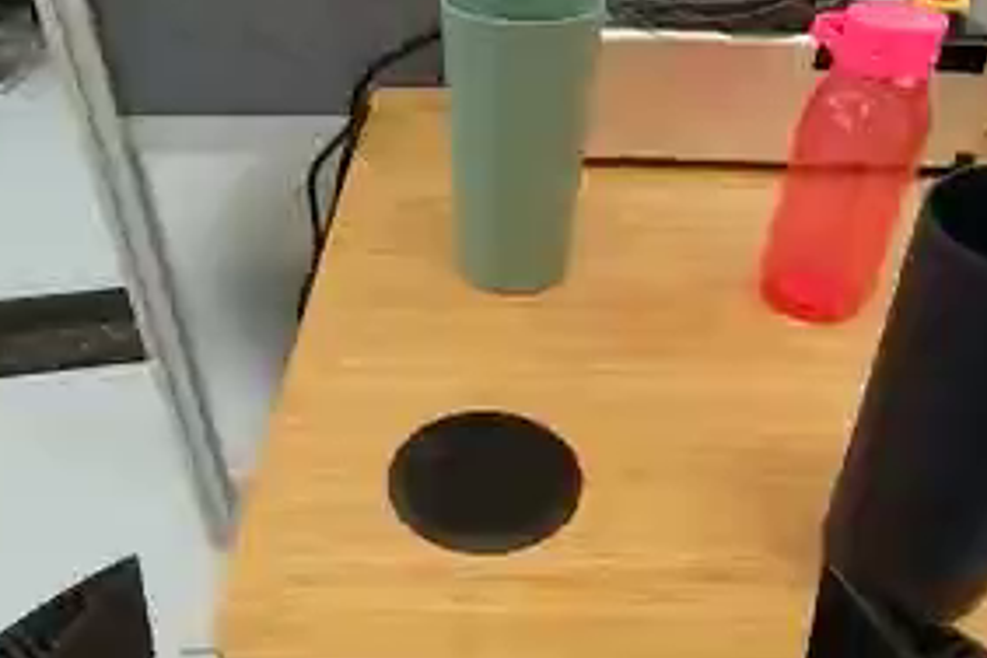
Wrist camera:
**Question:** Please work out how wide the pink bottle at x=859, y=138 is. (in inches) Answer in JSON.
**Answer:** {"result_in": 2.4}

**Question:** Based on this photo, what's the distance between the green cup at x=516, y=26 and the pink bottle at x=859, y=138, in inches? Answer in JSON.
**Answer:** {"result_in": 7.3}

